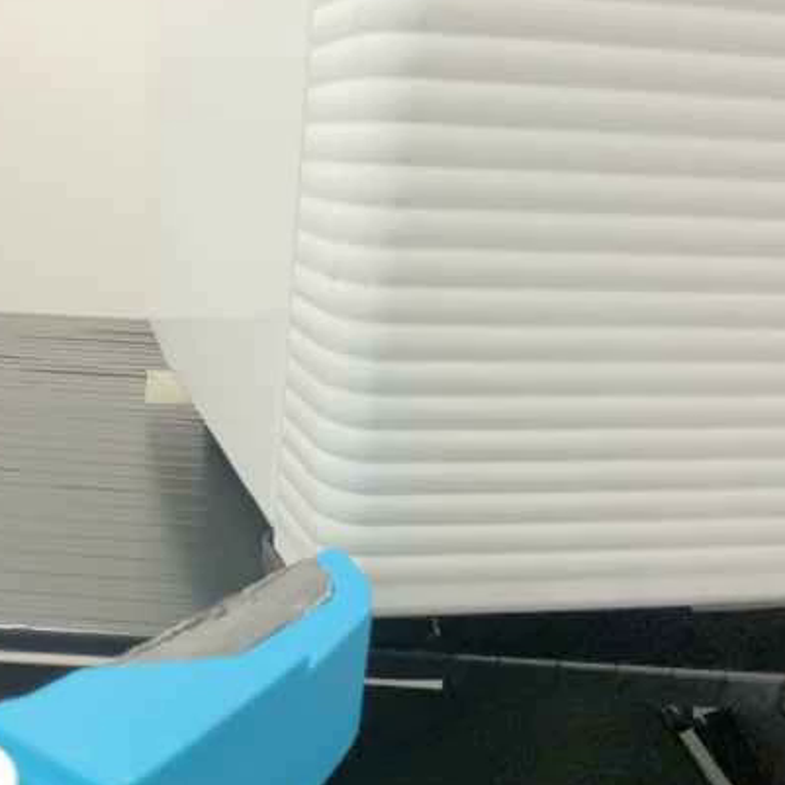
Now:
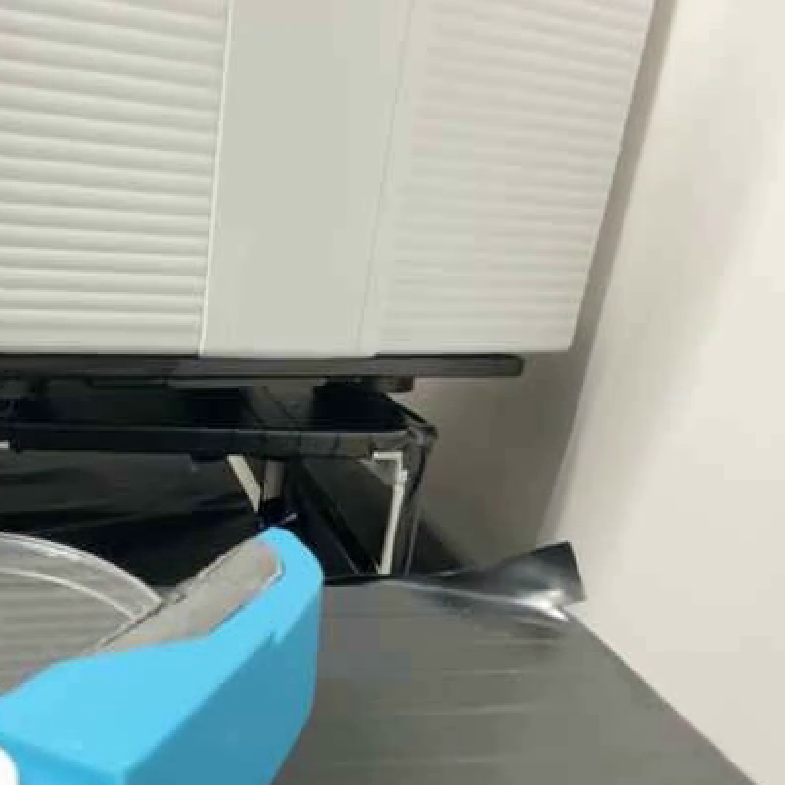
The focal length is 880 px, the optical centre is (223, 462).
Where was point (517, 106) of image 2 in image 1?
out of view
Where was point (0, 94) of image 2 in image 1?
[588, 240]
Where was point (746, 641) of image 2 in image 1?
out of view
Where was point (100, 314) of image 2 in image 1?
[674, 559]
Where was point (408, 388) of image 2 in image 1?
out of view
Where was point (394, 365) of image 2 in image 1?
out of view
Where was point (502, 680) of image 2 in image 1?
out of view
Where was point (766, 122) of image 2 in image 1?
out of view
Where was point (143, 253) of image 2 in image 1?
[761, 468]
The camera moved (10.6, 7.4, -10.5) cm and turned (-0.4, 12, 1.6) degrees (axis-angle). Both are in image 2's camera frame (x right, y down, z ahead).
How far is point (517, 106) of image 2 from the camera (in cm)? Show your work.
Same point in image 1: out of view, so can't triangulate
Estimated depth ≈ 34.6 cm
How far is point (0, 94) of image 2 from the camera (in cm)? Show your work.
Same point in image 1: (588, 240)
Lens distortion: small
Without the rotation = (588, 240) rotated by (0.4, -12, -1.6) degrees = (381, 240)
Disparity in x = 381 - 0 = 381 px
Pixels from centre = 381 - 223 = 158 px
Depth = (focal length · move right - pixels from centre · move ahead) / disparity = (880 · 10.6 - 158 · (-10.5)) / 381 = (9328 - (-1659)) / 381 = 10987 / 381 = 28.8 cm
